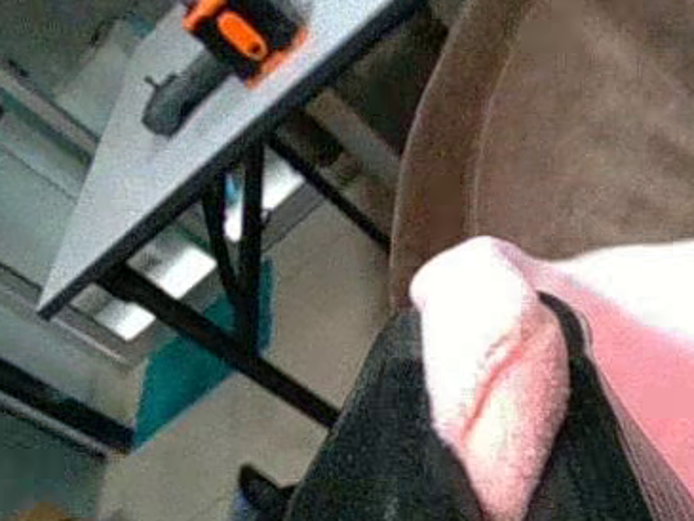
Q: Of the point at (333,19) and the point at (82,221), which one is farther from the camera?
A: the point at (82,221)
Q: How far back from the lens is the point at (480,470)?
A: 0.063m
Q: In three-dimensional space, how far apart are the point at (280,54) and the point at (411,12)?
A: 0.156m
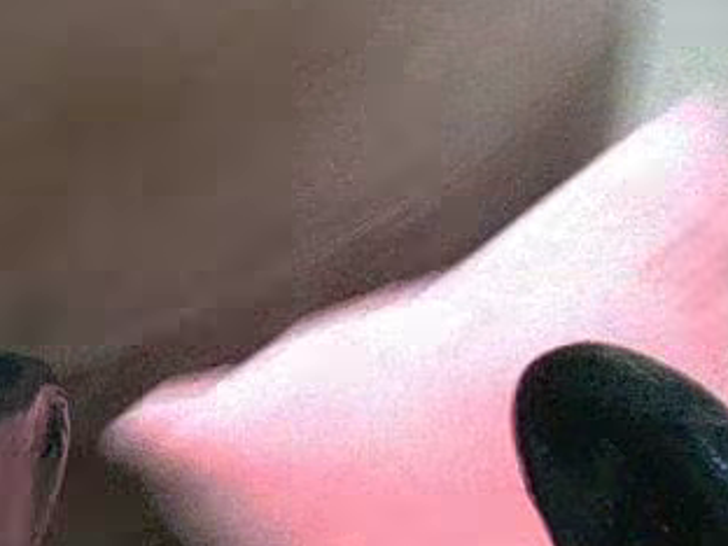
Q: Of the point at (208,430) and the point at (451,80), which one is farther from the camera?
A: the point at (451,80)
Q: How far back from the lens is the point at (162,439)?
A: 0.346m
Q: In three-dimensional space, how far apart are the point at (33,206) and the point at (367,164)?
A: 0.140m
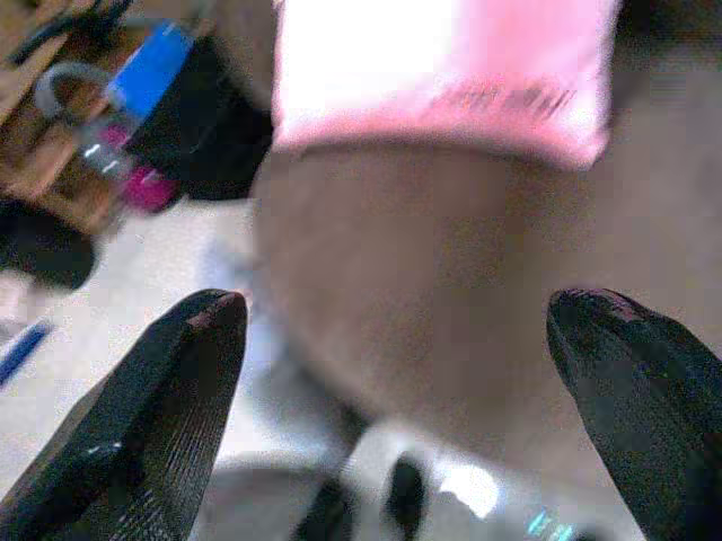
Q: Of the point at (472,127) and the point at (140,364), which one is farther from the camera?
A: the point at (472,127)
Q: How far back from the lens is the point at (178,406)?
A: 0.068m
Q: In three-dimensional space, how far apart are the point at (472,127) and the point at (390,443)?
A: 0.589m
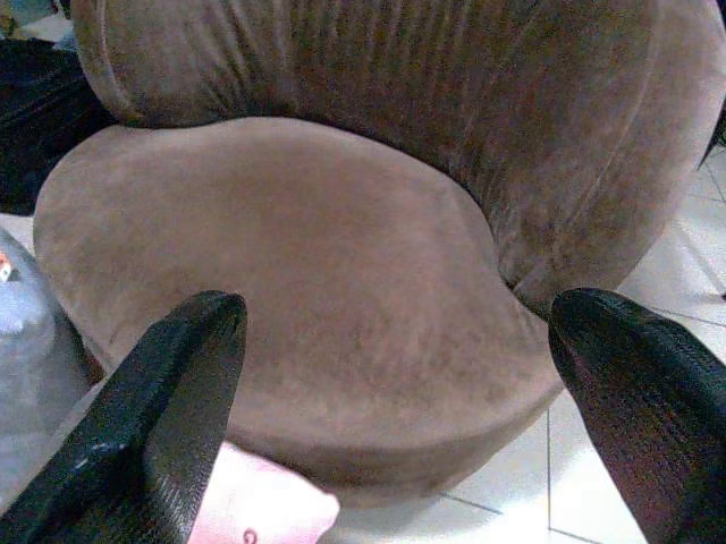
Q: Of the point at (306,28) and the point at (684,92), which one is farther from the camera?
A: the point at (306,28)
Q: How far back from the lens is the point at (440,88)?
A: 0.685m
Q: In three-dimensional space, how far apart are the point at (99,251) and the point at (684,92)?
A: 0.643m
